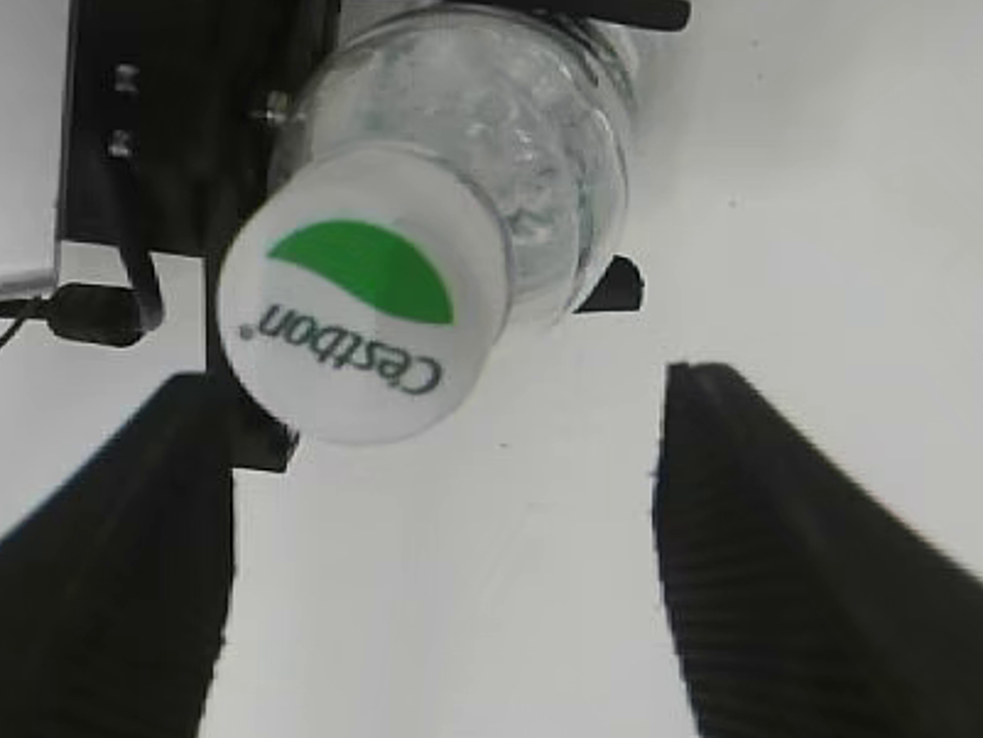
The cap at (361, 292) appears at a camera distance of 5 inches.
